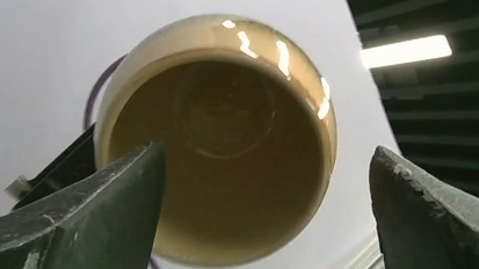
(1) In gripper-forward terms, how far away is the tan mug at (236, 101) from the tips? Tell me briefly.
Solution: 0.056 m in the pointing direction.
(2) Should the end effector go left or right so it's aligned with the tan mug at (236, 101)? Tell me briefly.
Solution: Left, as far as I can tell.
